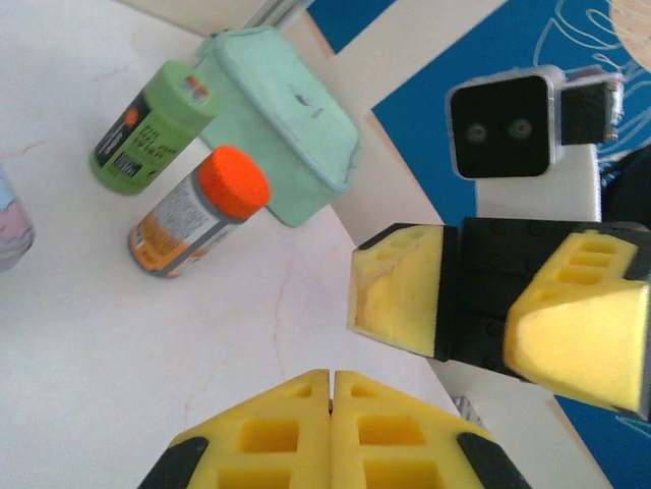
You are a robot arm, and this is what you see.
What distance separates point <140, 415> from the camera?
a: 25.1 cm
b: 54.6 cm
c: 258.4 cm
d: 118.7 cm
a: 25.1 cm
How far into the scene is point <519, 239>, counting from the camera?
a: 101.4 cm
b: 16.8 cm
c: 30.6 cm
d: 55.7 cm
b: 16.8 cm
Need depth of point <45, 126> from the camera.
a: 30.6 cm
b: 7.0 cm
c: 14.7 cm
a: 30.6 cm
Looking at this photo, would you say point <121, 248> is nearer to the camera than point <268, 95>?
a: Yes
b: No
a: Yes
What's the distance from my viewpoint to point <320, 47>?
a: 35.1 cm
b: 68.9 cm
b: 68.9 cm
